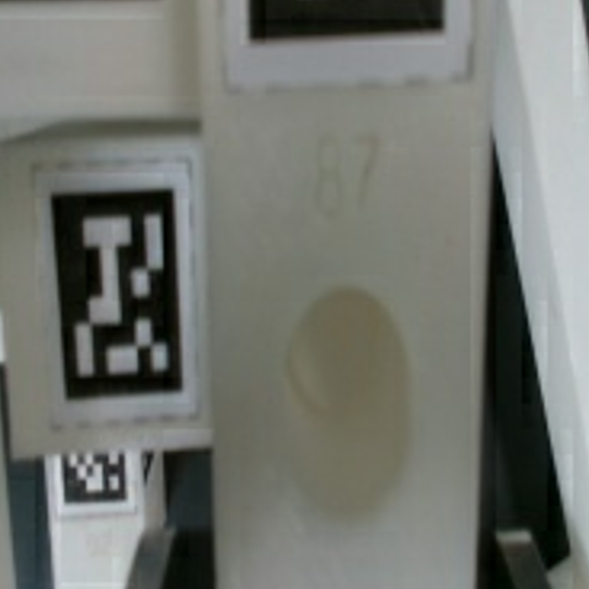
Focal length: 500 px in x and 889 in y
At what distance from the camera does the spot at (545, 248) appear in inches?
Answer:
6.3 inches
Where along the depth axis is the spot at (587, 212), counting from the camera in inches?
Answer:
6.1 inches
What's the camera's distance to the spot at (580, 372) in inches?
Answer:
6.4 inches
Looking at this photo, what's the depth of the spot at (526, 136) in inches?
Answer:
6.1 inches
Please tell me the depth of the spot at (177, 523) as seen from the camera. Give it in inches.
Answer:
7.7 inches
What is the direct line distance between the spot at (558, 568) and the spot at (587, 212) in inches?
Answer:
3.4 inches
